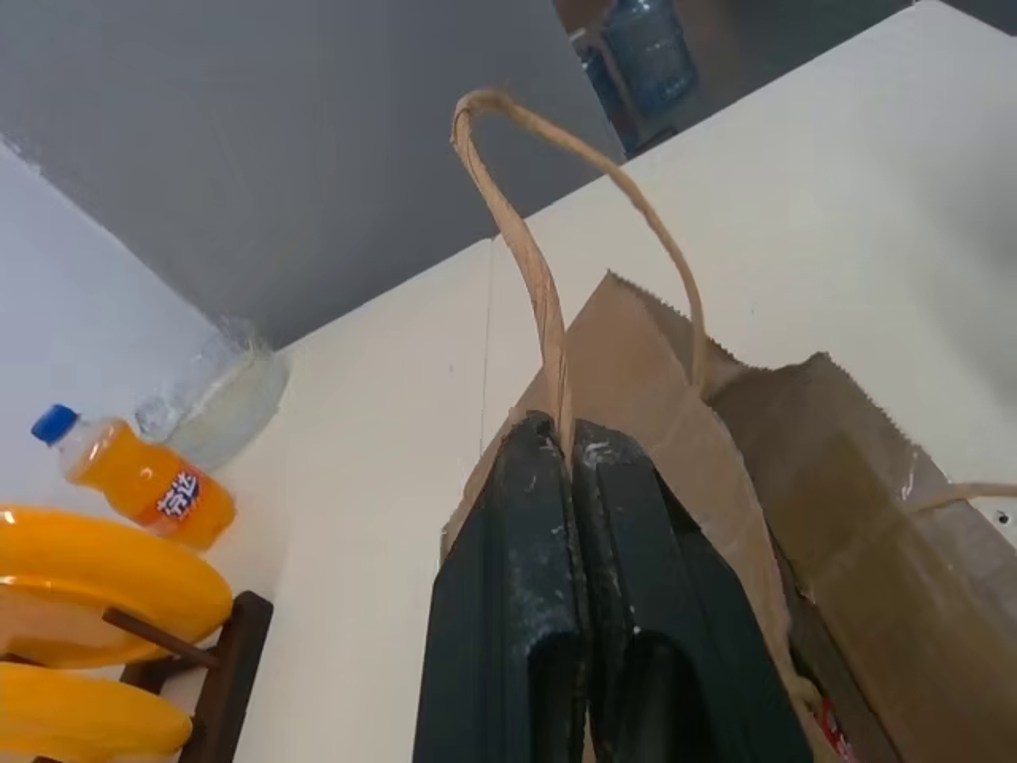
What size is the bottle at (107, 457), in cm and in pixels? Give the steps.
True span ≈ 15.3 cm
Endpoints: (43, 417), (221, 530)
Apparent span = √((221 − 43)² + (530 − 417)²) = 211 px
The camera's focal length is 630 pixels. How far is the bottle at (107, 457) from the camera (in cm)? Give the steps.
Distance from the camera = focal length × true span / apparent span = 630 × 15.3 / 211 = 45.7 cm
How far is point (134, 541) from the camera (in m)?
0.318
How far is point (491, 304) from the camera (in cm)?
51.4
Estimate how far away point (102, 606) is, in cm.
33.1
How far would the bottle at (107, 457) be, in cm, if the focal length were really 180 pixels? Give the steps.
Distance from the camera = focal length × true span / apparent span = 180 × 15.3 / 211 = 13.1 cm
